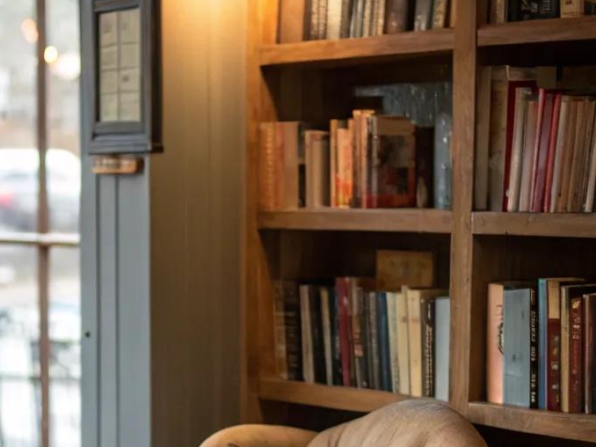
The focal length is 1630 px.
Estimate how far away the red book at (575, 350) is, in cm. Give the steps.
Edge pixels: (577, 289), (575, 412)
Actual size: about 21.2 cm
Size in pixels = sqrt((577 - 575)^2 + (412 - 289)^2) = 123 px
Distance = focal length * actual size / size in pixels = 1630 * 21.2 / 123 = 280.9 cm
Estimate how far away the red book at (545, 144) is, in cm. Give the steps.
Edge pixels: (551, 91), (535, 212)
Actual size: about 21.0 cm
Size in pixels = sqrt((551 - 535)^2 + (212 - 91)^2) = 122 px
Distance = focal length * actual size / size in pixels = 1630 * 21.0 / 122 = 280.6 cm
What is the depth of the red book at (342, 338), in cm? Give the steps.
Edge pixels: (341, 278), (343, 386)
Actual size: about 22.0 cm
Size in pixels = sqrt((343 - 341)^2 + (386 - 278)^2) = 108 px
Distance = focal length * actual size / size in pixels = 1630 * 22.0 / 108 = 332.0 cm
